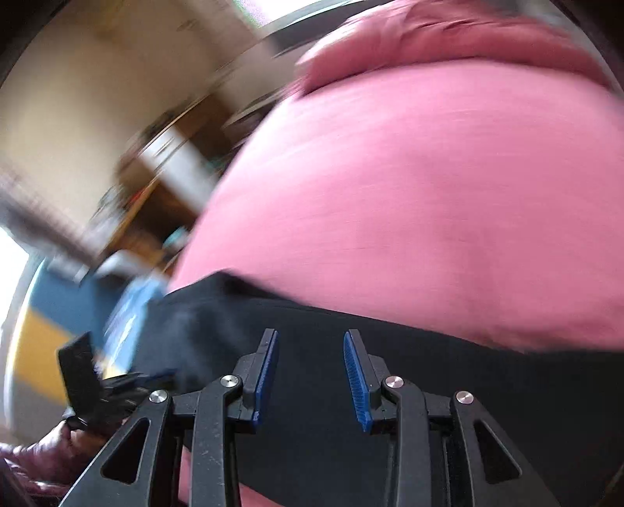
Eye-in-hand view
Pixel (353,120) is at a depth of 47.5 centimetres.
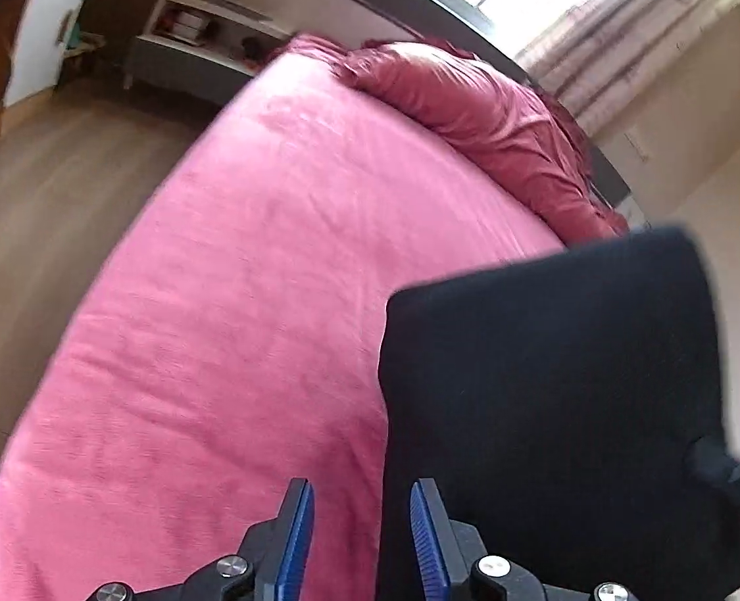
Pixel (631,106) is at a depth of 174.6 centimetres.
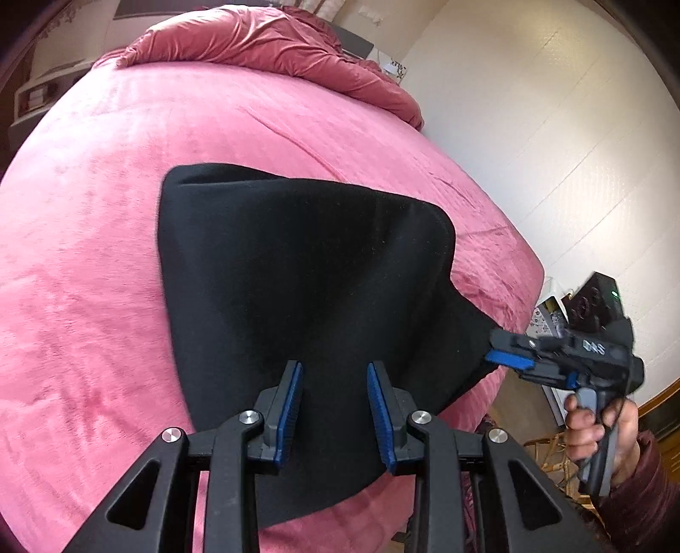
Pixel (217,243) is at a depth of 14.4 centimetres.
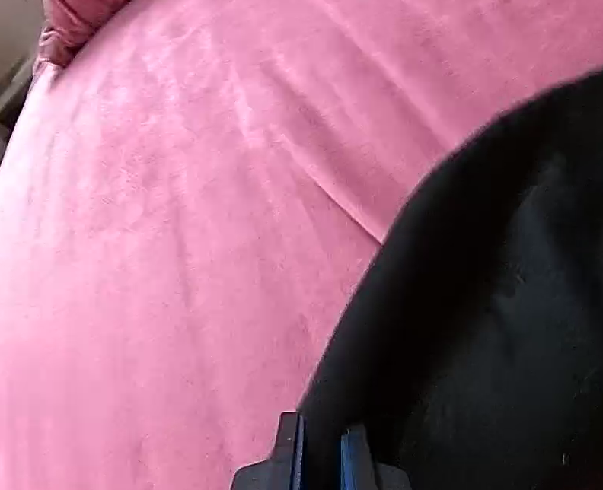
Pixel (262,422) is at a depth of 18.6 centimetres.
